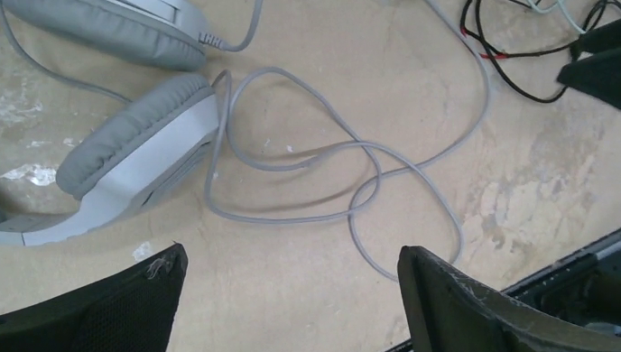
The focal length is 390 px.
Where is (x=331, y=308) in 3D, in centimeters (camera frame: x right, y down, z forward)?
(2.1, 13.0, 37.8)

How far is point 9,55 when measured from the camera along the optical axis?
282mm

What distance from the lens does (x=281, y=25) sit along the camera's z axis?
0.356 meters

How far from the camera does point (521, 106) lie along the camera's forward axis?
1.543 feet

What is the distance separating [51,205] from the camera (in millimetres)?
291

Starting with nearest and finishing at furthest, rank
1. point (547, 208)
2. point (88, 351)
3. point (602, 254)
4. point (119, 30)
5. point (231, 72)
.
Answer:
point (88, 351) → point (119, 30) → point (231, 72) → point (547, 208) → point (602, 254)

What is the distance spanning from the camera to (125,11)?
223mm

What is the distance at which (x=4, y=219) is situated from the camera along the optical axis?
25.7 cm

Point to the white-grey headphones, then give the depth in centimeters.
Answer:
(135,143), 22.2 centimeters

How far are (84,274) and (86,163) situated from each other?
12.4cm

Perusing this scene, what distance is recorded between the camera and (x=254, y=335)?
1.147 ft

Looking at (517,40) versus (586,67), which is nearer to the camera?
(586,67)

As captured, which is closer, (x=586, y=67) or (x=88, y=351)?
(x=88, y=351)

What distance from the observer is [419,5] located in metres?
0.412

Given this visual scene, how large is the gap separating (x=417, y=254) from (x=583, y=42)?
0.272 meters

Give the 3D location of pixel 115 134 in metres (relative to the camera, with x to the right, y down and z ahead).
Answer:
(-0.110, -0.023, 0.220)

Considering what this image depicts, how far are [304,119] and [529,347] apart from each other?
316mm

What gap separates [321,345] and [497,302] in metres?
0.317
